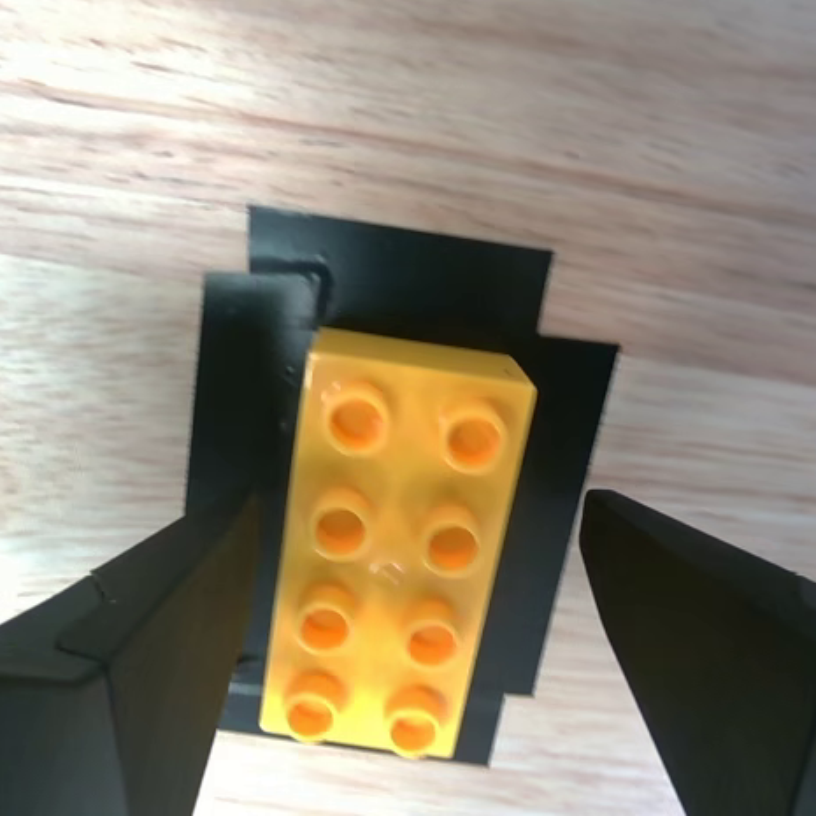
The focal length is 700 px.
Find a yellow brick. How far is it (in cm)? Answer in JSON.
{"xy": [411, 430], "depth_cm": 9.7}
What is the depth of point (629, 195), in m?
0.11
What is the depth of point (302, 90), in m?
0.11
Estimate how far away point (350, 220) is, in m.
0.11
